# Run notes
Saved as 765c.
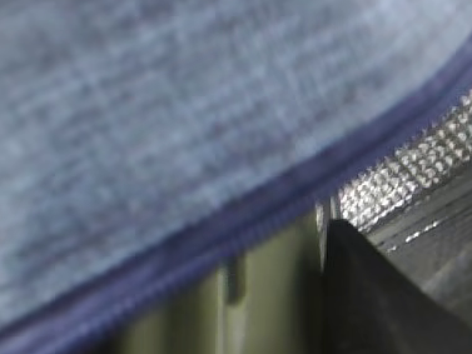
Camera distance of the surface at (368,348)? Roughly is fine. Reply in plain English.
Around 3 inches.
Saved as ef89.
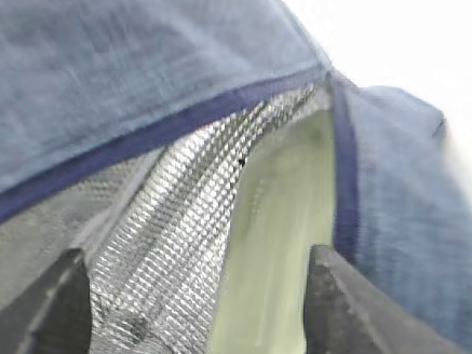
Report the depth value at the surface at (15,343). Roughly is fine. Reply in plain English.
The camera is 3 inches from the surface at (15,343).
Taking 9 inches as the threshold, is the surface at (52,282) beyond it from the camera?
No.
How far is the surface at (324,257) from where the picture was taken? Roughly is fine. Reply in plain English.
Roughly 4 inches from the viewpoint.
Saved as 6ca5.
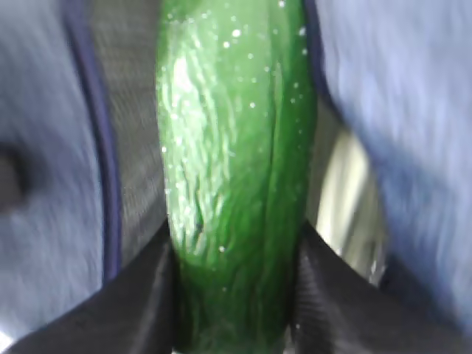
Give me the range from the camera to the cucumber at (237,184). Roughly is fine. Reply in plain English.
Approximately 3 inches.
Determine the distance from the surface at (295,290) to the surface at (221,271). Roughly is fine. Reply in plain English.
Roughly 1 inch.
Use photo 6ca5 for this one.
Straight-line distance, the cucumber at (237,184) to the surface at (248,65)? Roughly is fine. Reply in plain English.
Around 1 inch.
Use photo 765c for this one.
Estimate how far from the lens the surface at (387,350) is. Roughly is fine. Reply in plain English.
I'd say 3 inches.
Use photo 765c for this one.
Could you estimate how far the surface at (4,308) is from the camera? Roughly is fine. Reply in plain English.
The camera is 3 inches from the surface at (4,308).
